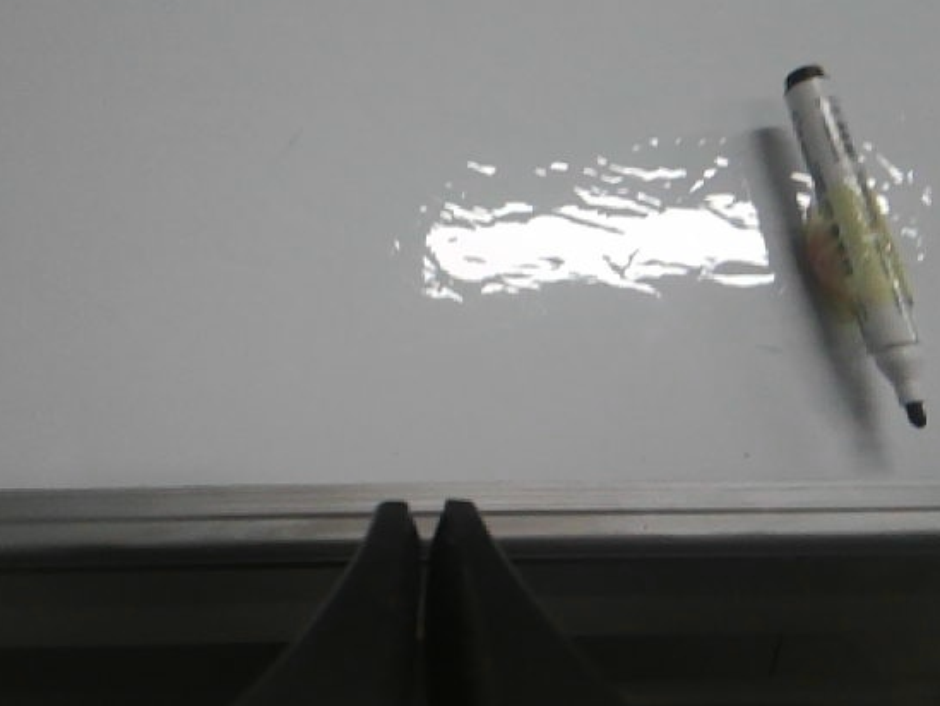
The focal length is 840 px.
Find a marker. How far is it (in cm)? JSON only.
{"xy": [868, 275], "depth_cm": 26.8}
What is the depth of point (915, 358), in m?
0.26
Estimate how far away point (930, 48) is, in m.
0.33
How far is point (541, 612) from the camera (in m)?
0.09
